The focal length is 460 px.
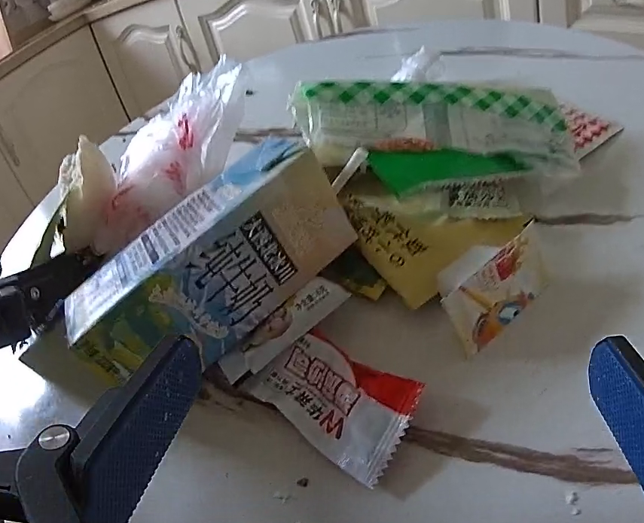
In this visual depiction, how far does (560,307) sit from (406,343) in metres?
0.061

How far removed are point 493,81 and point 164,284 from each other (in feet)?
0.875

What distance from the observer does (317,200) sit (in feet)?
0.588

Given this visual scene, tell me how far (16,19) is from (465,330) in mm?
1907

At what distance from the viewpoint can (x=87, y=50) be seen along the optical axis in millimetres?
1144

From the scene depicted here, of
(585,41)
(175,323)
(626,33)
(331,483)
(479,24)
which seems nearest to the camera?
(331,483)

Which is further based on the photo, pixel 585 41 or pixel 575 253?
pixel 585 41

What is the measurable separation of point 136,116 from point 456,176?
4.443 feet

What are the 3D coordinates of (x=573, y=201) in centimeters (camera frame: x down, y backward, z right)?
(-2.7, -19.7, 11.9)

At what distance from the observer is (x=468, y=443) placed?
0.138 meters

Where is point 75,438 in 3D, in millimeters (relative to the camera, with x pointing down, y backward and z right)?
(35, -75, -48)

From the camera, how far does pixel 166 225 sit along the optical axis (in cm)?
17.7

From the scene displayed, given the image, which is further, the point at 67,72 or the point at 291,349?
the point at 67,72

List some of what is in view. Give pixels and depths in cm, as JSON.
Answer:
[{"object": "red-and-white sachet", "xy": [344, 409], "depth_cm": 15.3}, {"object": "small cartoon-printed carton", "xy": [495, 296], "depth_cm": 15.8}]

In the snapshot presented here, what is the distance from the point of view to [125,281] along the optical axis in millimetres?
158

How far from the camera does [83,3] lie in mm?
1358

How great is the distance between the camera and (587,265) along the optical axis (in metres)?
0.170

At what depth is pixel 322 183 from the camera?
178 millimetres
